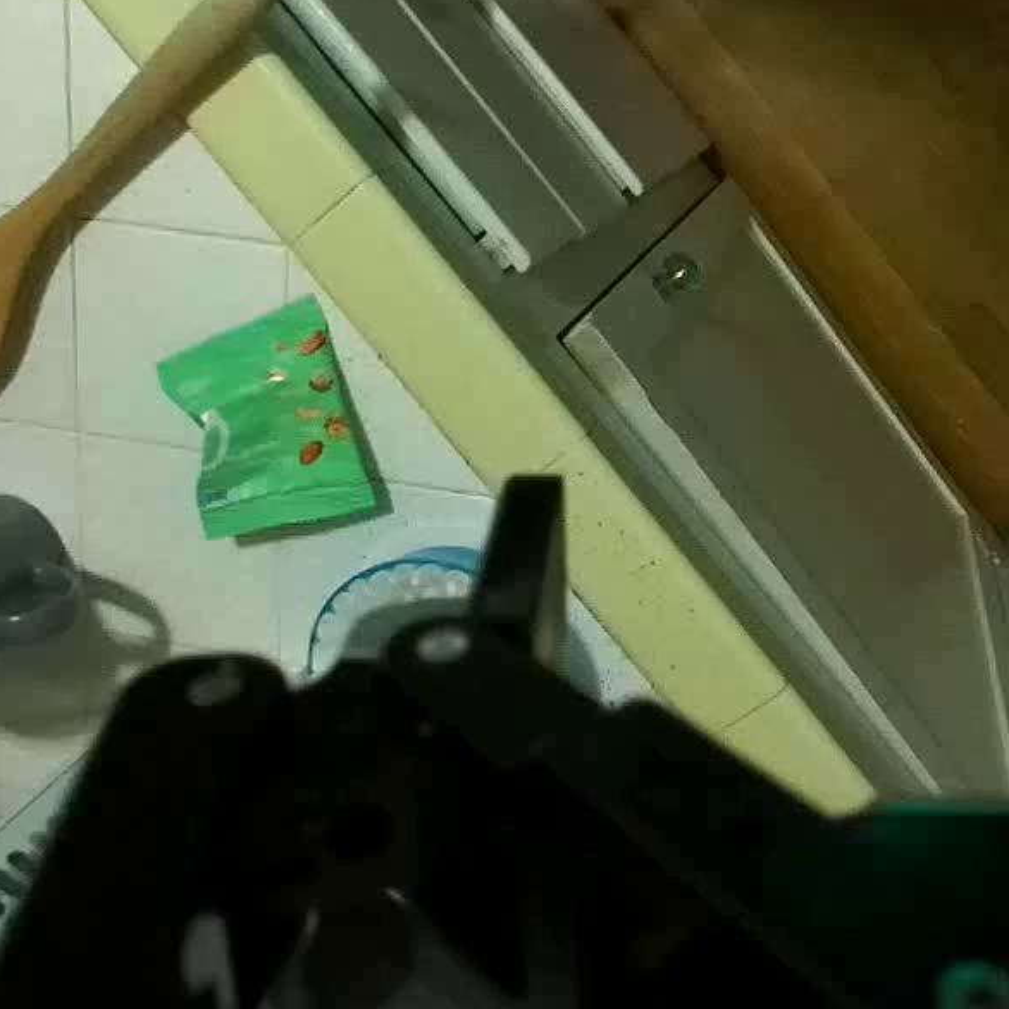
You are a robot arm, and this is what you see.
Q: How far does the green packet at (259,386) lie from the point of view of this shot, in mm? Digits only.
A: 597
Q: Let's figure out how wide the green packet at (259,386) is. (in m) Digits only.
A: 0.070
